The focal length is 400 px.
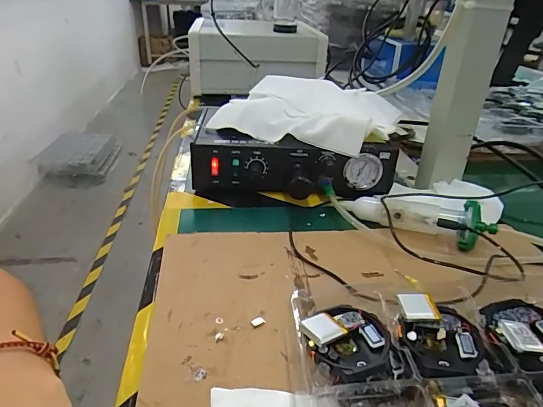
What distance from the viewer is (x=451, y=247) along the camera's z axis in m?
0.393

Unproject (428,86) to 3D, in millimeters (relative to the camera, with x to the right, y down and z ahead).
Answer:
(325, -242, 830)

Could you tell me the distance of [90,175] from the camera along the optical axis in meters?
2.236

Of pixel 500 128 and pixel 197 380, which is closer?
pixel 197 380

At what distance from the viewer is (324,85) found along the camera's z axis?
20.75 inches

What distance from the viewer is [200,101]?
854 mm

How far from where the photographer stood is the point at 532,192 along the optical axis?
24.76 inches

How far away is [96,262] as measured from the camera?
1553 mm

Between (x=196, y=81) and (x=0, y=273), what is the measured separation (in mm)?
598

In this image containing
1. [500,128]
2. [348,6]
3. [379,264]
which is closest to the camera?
[379,264]

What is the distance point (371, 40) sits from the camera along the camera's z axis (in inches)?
37.72

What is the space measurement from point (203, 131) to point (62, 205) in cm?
189.5

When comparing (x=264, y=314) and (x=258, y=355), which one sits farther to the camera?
(x=264, y=314)

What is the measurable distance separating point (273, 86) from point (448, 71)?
0.718 feet

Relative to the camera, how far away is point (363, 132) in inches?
17.27

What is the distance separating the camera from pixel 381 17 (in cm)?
110.7

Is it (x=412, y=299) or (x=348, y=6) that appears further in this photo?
(x=348, y=6)

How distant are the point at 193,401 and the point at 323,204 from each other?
0.852 ft

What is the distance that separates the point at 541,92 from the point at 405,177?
562 mm

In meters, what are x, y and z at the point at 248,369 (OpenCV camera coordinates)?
(-0.015, 0.109, 0.263)

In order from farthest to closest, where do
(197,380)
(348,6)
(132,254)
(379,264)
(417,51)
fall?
(132,254)
(348,6)
(417,51)
(379,264)
(197,380)

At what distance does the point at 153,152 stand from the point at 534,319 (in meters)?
2.637

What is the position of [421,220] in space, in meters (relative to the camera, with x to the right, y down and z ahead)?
(0.147, 0.017, 0.392)
